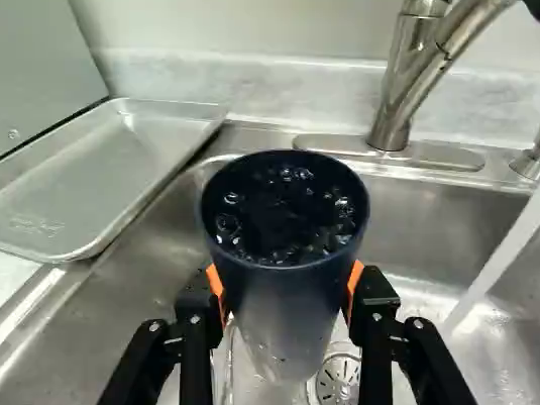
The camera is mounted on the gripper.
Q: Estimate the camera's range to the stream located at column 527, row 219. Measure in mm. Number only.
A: 125
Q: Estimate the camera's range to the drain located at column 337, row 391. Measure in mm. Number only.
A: 317
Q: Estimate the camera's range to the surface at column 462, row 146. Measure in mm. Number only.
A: 348
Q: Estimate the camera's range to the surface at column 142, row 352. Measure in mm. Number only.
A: 107
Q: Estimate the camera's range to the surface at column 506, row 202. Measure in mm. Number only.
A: 289
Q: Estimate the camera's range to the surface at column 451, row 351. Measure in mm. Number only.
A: 325
